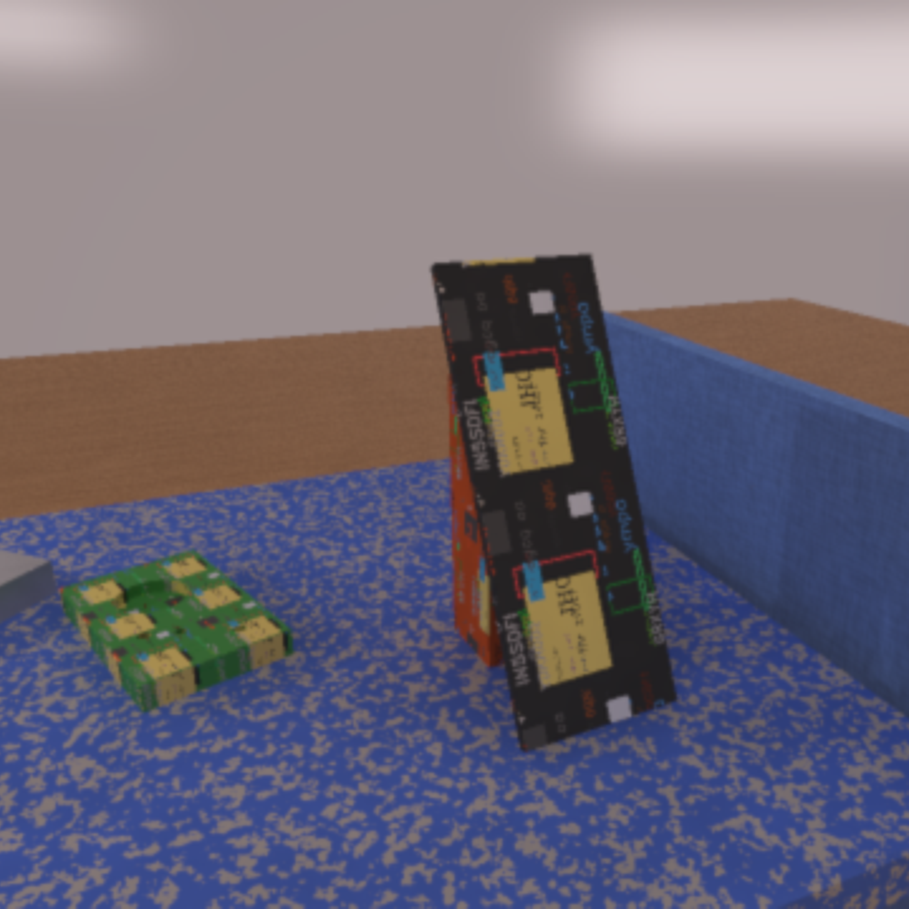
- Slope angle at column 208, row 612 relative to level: 0 degrees
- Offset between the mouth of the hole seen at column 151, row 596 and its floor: 0.9cm
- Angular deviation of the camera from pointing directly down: 71 degrees
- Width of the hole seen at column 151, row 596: 4.5cm
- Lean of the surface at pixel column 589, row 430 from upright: 24 degrees
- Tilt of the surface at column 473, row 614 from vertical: 0 degrees
